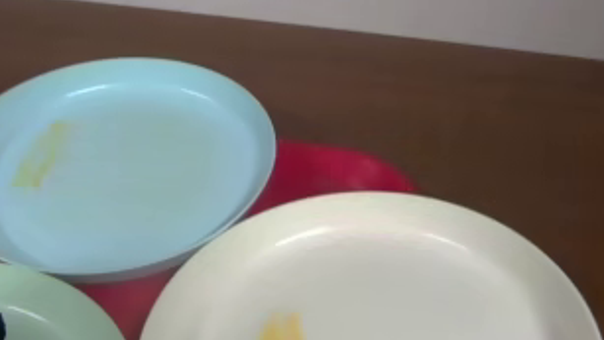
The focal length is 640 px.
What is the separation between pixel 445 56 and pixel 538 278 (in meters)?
0.332

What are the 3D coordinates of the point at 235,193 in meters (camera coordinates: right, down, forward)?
(-0.039, 0.013, 0.377)

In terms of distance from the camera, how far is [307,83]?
0.520 meters

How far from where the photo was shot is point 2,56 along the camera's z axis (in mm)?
521

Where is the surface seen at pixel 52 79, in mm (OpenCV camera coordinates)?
(-165, -60, 417)

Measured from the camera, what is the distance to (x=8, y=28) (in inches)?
22.22

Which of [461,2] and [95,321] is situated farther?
[461,2]

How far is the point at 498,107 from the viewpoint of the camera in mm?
508

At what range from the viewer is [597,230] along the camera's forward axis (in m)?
0.391

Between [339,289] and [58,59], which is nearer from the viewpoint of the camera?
[339,289]

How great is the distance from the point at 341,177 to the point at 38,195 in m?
0.177

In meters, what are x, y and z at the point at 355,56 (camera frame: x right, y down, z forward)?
(0.048, -0.104, 0.570)

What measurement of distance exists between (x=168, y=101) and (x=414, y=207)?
0.621ft

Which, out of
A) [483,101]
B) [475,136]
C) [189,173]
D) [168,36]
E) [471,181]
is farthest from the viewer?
[168,36]

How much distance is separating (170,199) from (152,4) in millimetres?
321

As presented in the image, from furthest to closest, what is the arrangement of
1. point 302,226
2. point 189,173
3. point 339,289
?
point 189,173, point 302,226, point 339,289

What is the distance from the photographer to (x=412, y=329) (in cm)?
29.4

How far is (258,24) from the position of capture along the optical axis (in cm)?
61.4

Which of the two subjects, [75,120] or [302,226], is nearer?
[302,226]

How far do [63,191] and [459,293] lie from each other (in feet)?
0.737

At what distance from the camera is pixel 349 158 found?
0.401 meters

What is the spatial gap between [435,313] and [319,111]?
0.222 meters

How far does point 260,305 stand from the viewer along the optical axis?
306 mm
